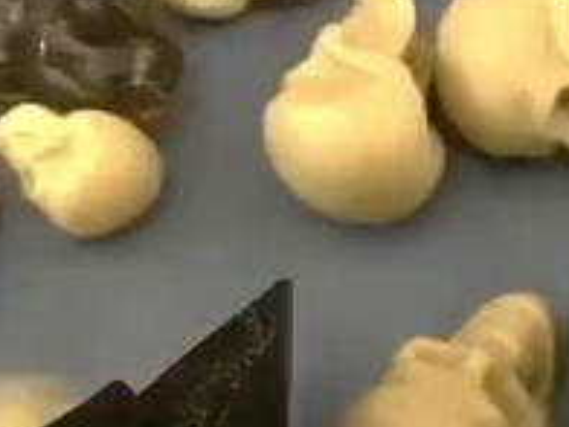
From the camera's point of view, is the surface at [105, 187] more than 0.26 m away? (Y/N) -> N
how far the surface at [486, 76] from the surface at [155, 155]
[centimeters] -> 4 cm
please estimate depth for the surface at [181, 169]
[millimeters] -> 129 mm
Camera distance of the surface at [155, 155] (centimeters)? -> 12 cm
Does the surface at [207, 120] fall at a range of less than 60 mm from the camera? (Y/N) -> N
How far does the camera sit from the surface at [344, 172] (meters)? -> 0.11 m
